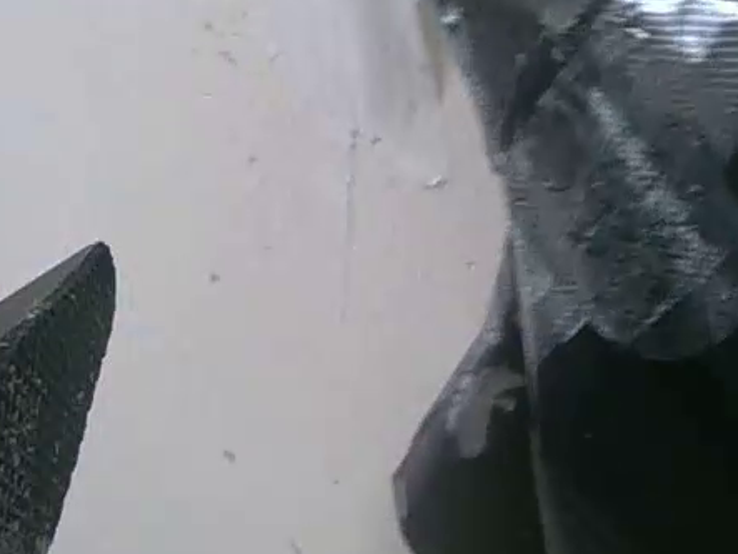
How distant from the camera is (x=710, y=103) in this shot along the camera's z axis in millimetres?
121

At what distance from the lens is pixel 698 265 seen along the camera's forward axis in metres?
0.132

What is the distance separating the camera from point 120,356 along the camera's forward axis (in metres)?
0.368

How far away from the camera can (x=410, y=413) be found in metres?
0.255

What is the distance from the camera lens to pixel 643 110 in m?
0.128

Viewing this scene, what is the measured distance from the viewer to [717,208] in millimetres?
126

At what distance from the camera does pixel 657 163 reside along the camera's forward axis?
0.130m

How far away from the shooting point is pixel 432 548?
24.4cm

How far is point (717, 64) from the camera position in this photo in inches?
4.64
